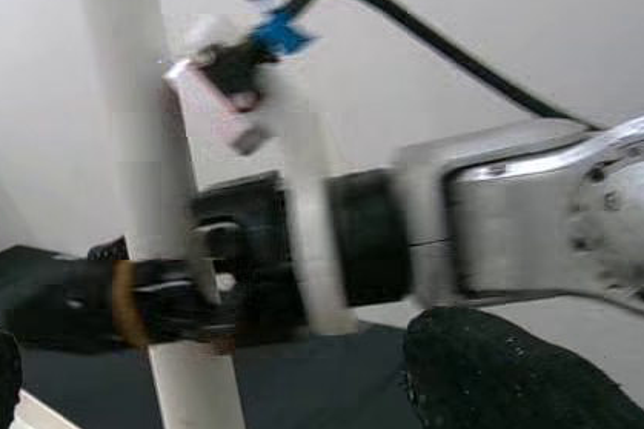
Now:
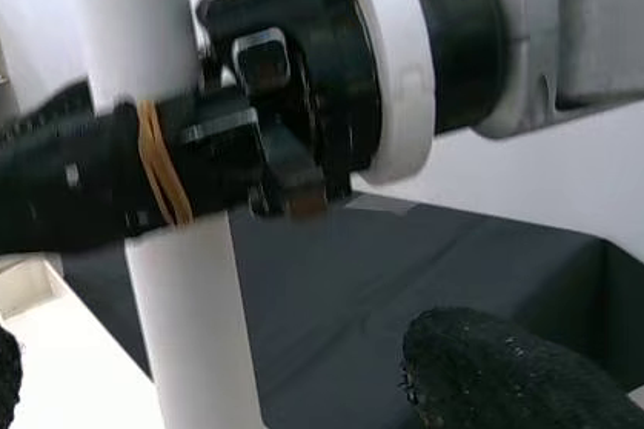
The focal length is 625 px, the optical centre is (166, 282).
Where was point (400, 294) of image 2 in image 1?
[357, 418]
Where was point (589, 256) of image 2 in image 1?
hidden
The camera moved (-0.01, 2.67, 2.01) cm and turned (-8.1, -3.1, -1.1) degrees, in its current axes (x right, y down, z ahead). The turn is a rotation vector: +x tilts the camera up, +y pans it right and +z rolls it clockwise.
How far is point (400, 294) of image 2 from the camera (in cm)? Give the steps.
Same point in image 1: (357, 418)
Lens distortion: small
Corrected for the turn = (357, 418) rotated by (8.1, 3.1, 1.1) degrees = (388, 333)
Parallax in y = 333 − 294 = 39 px
Pixels from centre = 333 − 282 = 51 px
Depth = (focal length × move down − pixels from centre × move ahead) / parallax = (625 × 2.67 − 51 × 2.01) / 39 = (1668.75 − 102.51) / 39 = 1566.24 / 39 = 40.2 cm
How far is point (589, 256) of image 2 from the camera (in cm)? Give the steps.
Same point in image 1: hidden, so can't triangulate
Estimated depth ≈ 41.6 cm
